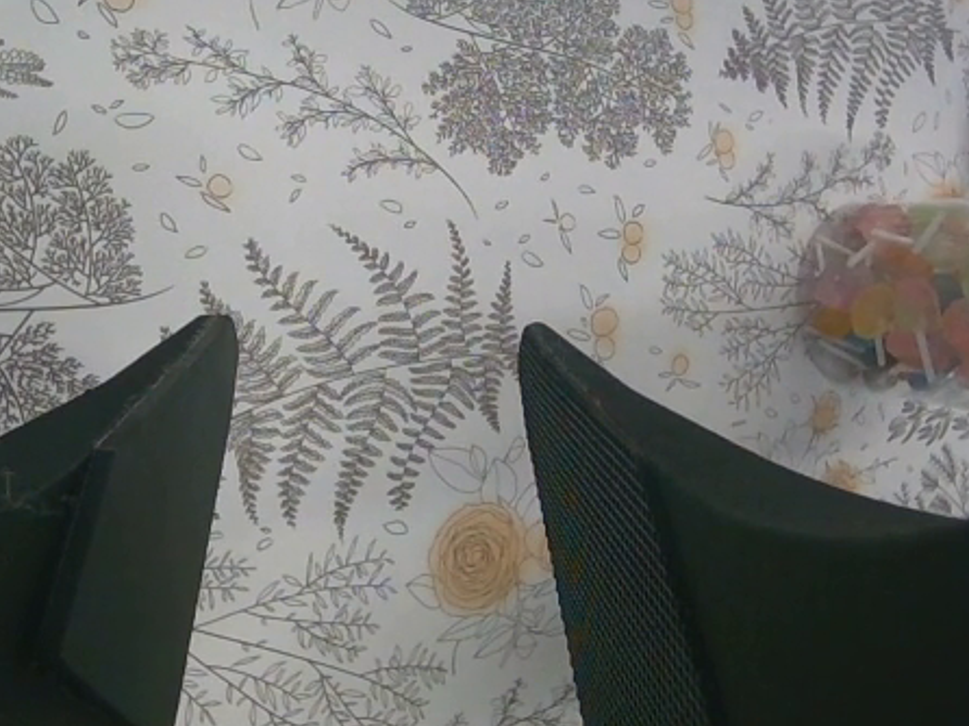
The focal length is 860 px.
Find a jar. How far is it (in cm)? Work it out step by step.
Location: (952, 301)
Edge pixels: (945, 201), (945, 403)
Apparent size = 403 - 201 = 202 px
Physical size ≈ 8.4 cm
Depth = focal length * physical size / apparent size = 860 * 8.4 / 202 = 35.8 cm
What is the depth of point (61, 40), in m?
0.24
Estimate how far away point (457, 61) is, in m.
0.30
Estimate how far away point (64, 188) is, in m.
0.24
